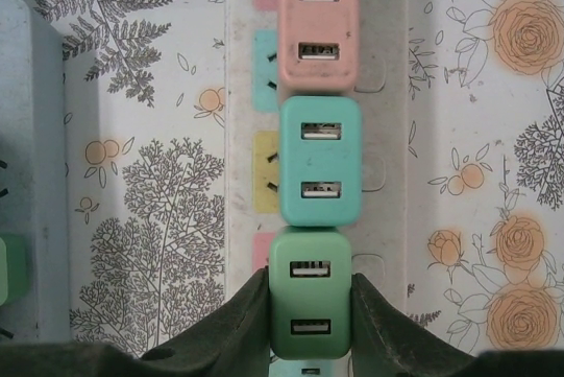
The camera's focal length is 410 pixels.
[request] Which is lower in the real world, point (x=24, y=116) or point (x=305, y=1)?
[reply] point (x=24, y=116)
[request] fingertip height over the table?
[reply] roughly 5.4 centimetres
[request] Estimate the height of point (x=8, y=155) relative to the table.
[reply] roughly 2.8 centimetres
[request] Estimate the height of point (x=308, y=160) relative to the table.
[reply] roughly 7.7 centimetres
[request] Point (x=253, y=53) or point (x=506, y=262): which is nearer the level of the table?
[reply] point (x=506, y=262)
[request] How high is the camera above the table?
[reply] roughly 20.3 centimetres
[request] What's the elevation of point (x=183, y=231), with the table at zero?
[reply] roughly 0.0 centimetres
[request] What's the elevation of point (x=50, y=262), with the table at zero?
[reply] roughly 1.8 centimetres
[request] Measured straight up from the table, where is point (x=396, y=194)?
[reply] roughly 2.9 centimetres
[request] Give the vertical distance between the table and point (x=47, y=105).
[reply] roughly 1.7 centimetres
